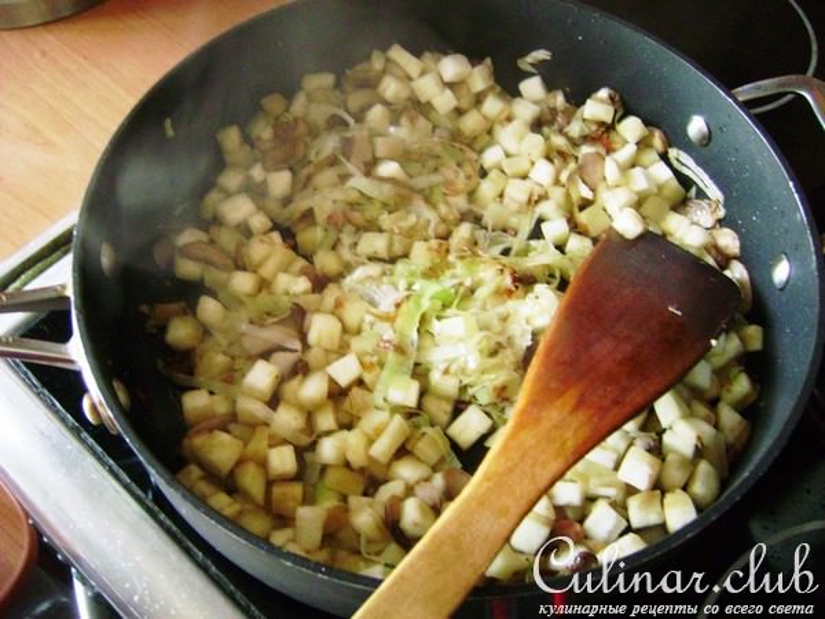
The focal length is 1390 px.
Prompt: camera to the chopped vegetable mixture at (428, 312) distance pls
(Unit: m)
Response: About 0.54 m.

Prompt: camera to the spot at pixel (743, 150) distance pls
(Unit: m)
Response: About 0.54 m.

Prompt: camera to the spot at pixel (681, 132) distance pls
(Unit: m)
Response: About 0.57 m.

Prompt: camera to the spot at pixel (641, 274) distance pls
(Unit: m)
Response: About 0.52 m.

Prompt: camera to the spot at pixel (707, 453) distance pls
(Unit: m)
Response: About 0.51 m.

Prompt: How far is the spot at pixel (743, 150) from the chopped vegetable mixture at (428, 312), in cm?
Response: About 14 cm.

